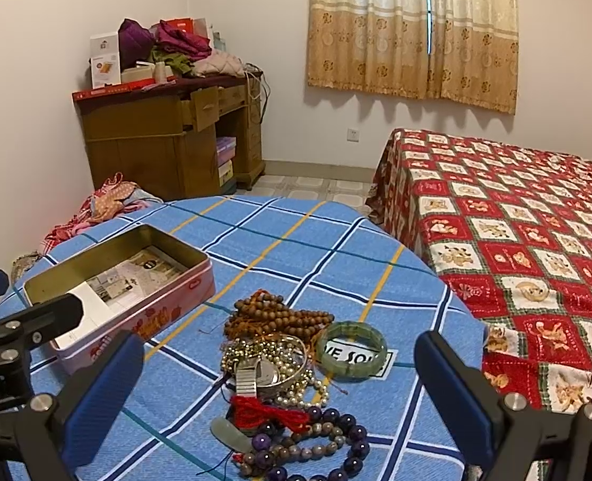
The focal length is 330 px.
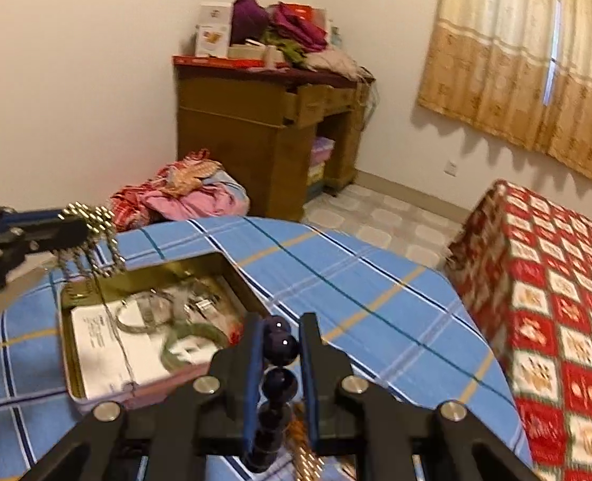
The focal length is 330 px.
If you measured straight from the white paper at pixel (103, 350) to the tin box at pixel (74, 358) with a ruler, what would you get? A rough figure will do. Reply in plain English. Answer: That's roughly 4 cm.
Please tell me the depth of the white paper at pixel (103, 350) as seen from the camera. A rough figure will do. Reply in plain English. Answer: Around 28 cm.
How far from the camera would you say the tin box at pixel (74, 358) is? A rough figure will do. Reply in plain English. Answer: Close to 25 cm.
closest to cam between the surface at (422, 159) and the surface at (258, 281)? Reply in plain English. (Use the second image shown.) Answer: the surface at (258, 281)
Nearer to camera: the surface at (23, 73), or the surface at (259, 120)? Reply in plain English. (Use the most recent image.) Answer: Going with the surface at (23, 73).
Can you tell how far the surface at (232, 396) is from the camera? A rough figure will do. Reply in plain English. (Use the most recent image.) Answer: Depth: 8 cm.
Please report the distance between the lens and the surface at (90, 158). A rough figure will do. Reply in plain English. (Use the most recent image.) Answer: Its depth is about 109 cm.
